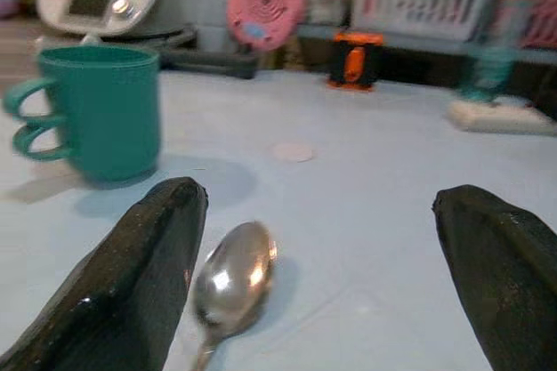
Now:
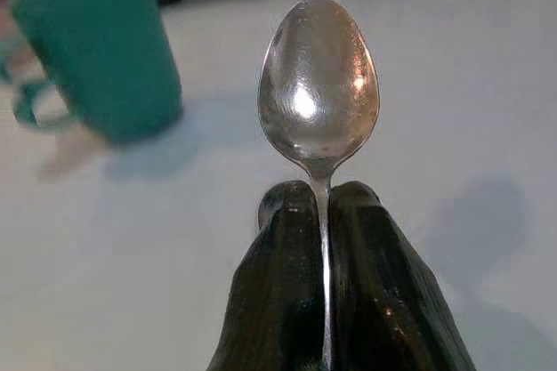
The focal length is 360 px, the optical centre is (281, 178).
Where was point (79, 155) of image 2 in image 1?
[55, 186]
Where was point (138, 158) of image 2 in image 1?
[108, 200]
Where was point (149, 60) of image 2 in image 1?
[140, 123]
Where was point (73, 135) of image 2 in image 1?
[53, 167]
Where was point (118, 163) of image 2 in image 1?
[90, 200]
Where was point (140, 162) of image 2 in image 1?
[109, 203]
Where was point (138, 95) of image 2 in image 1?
[123, 148]
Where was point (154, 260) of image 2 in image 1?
hidden
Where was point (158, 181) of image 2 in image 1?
hidden
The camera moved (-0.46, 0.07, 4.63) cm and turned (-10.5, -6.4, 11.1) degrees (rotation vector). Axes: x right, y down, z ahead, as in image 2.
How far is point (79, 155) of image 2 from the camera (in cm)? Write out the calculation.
Match in image 1: (55, 186)
Lens distortion: small
Corrected for the turn = (55, 186) rotated by (10.5, 6.4, -11.1) degrees = (106, 159)
Shift in x = 106 - 79 = 27 px
Pixels from centre = 106 - 281 = -175 px
Depth = (focal length * move right - pixels from centre * move ahead) / shift = (360 * (-0.46) - (-175) * 4.63) / 27 = (-165.6 - (-810.25)) / 27 = 644.65 / 27 = 23.9 cm
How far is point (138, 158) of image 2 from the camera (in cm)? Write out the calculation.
Match in image 1: (108, 200)
Lens distortion: small
Corrected for the turn = (108, 200) rotated by (10.5, 6.4, -11.1) degrees = (156, 162)
Shift in x = 156 - 138 = 18 px
Pixels from centre = 156 - 281 = -125 px
Depth = (focal length * move right - pixels from centre * move ahead) / shift = (360 * (-0.46) - (-125) * 4.63) / 18 = (-165.6 - (-578.75)) / 18 = 413.15 / 18 = 23.0 cm
